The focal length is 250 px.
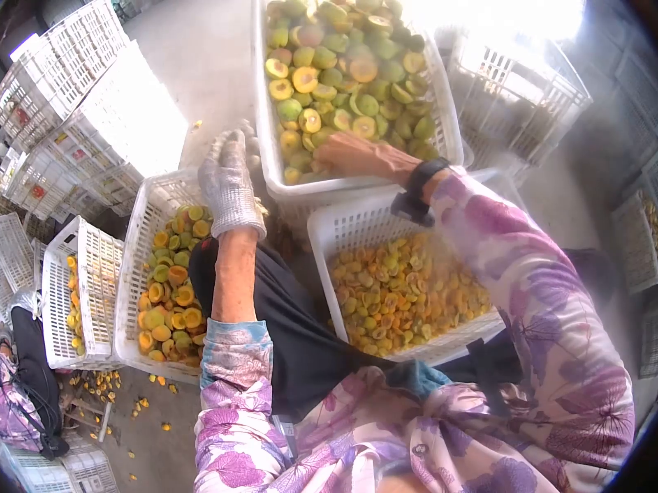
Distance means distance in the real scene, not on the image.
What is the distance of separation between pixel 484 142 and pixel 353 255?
0.49 m

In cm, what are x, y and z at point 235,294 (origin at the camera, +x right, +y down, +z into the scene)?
(-9.8, 5.2, 25.1)

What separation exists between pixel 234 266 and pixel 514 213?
30.4cm

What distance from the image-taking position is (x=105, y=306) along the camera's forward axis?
1.822 feet

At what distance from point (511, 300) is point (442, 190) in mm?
156

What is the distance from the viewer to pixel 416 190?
1.060 feet

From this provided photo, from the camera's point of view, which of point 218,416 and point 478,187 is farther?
point 478,187

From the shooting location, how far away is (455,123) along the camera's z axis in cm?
37.7

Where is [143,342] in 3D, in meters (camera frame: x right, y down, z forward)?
(-0.457, 0.249, 0.475)

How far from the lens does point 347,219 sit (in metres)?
0.53

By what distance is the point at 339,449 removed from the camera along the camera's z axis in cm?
20.5

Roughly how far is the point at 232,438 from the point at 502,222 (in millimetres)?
357

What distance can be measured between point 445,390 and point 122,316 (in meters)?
0.70

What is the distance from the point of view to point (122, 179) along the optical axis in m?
0.65

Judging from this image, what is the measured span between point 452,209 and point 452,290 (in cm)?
46.2

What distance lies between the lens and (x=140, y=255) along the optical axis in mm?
539

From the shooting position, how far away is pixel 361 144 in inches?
14.83

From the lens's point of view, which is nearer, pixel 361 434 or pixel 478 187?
pixel 361 434

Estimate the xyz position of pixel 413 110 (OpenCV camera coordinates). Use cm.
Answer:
(17.3, -26.8, 43.3)

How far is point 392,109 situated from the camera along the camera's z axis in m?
0.45
